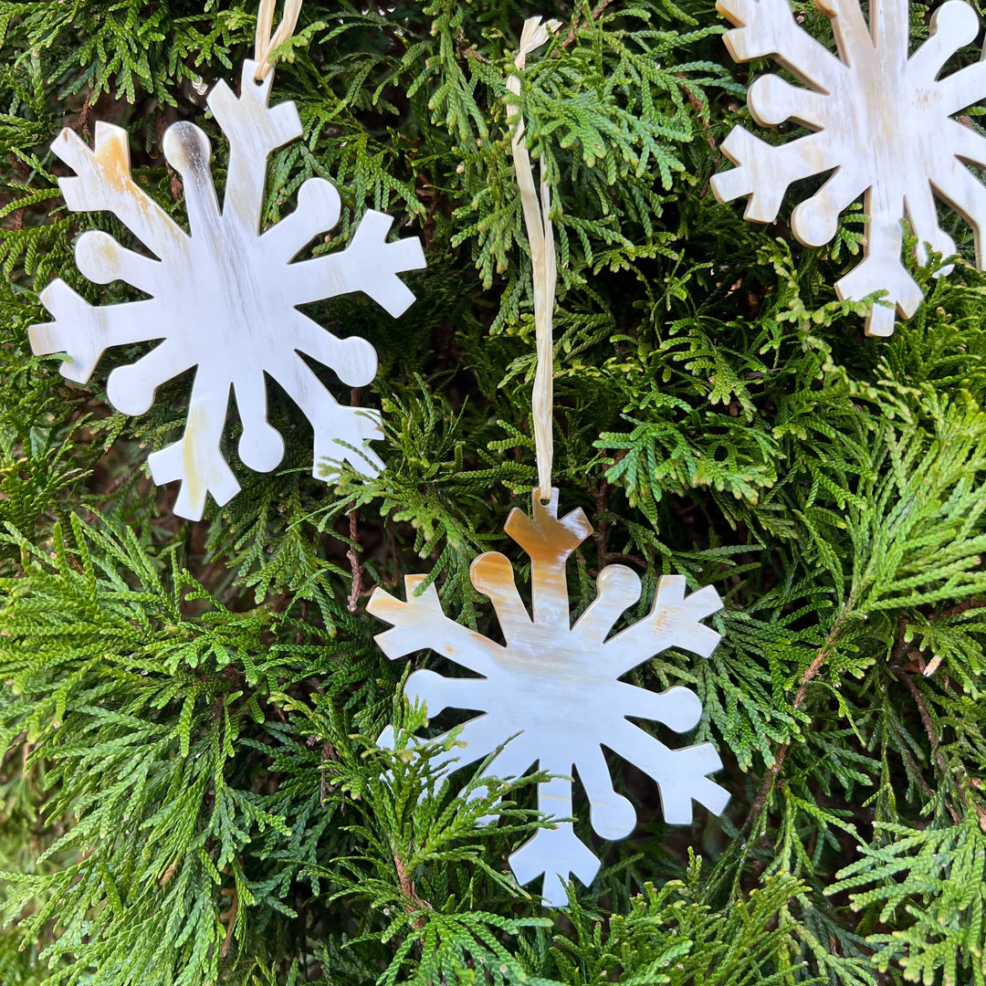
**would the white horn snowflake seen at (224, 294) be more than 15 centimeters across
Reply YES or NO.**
NO

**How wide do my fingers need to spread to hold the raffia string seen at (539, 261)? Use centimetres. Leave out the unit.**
0.5

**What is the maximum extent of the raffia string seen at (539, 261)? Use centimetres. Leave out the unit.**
9.9

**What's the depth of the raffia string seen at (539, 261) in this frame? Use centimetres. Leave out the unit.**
23.3

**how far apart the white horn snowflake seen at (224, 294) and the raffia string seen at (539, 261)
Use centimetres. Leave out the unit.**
6.9

